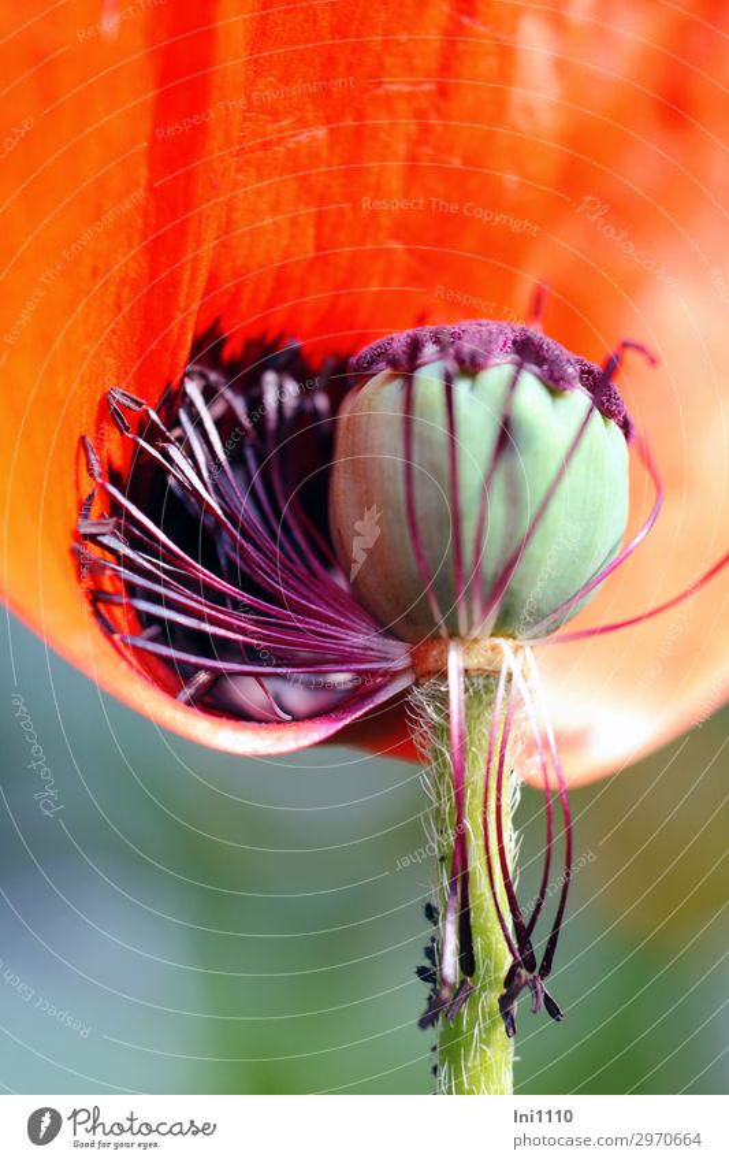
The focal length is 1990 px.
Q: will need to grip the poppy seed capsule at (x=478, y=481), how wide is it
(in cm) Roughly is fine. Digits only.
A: 2
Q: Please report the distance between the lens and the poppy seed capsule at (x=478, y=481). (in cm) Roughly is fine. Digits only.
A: 14
